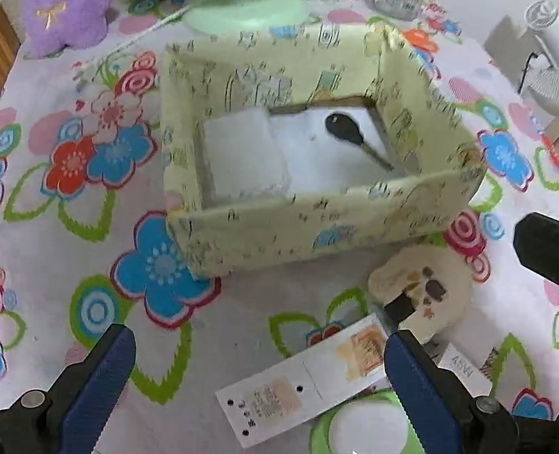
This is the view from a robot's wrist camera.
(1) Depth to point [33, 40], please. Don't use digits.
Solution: thirty-two centimetres
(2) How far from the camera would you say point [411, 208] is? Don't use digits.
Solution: twenty centimetres
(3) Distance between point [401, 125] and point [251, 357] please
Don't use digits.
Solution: twenty-two centimetres
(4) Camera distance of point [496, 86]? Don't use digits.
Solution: thirty-nine centimetres
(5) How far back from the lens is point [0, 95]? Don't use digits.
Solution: forty-one centimetres
